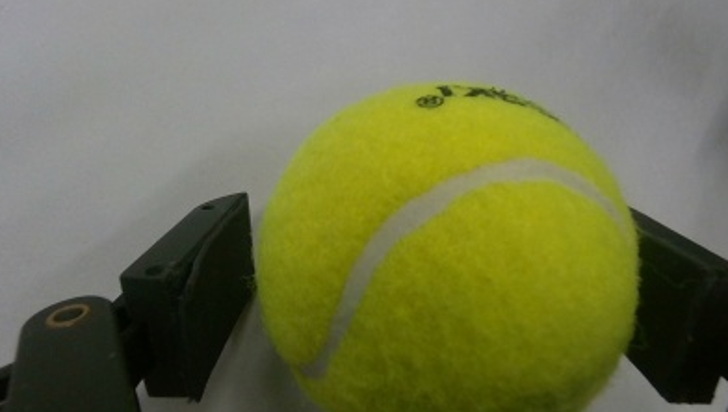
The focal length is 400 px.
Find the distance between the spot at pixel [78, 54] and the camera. The camera is separated from the spot at pixel [78, 54] by 11cm.
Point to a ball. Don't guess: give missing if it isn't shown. [450, 268]
